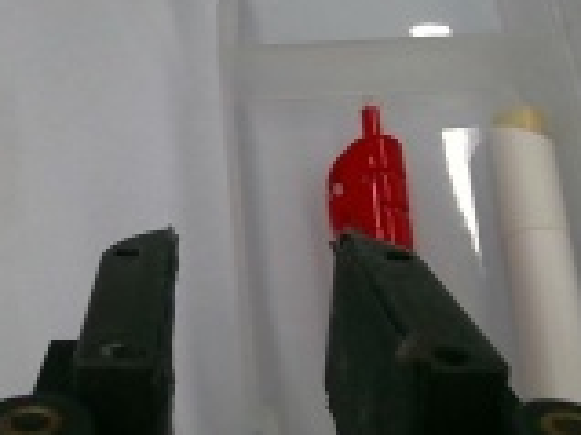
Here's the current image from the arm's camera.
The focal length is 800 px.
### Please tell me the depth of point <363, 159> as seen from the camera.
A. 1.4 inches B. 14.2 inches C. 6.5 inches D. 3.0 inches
C.

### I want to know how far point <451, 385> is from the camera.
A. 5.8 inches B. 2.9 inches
B.

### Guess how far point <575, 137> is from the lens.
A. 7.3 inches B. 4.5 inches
A.

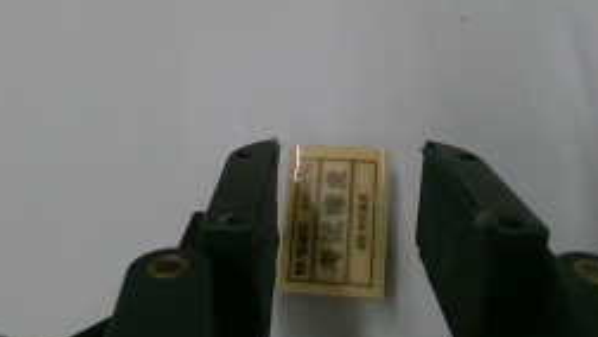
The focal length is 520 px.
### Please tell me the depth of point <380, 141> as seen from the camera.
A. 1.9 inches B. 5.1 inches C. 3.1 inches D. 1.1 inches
B.

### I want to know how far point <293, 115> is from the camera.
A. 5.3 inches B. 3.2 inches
A.

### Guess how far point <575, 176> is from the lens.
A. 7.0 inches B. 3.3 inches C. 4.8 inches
C.

